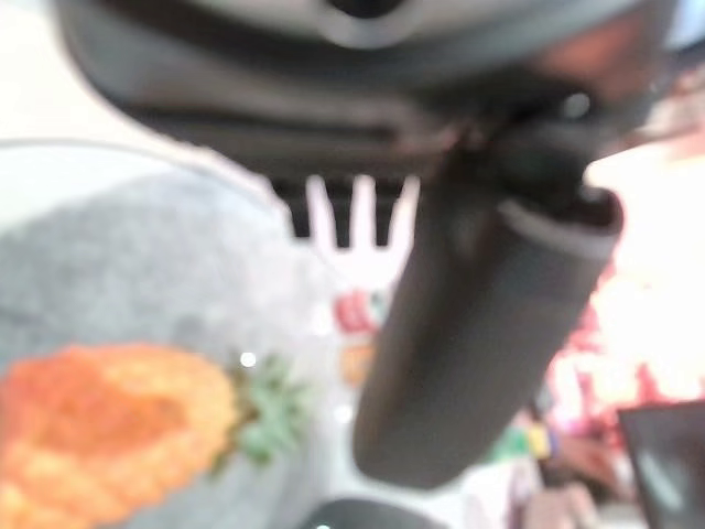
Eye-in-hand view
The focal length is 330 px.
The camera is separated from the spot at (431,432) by 2.7 in.
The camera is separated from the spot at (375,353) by 3.1 in.
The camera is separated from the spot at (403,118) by 2.0 in.
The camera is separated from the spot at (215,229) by 12.7 in.
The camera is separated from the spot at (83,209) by 9.1 in.
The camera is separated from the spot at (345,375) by 16.1 in.
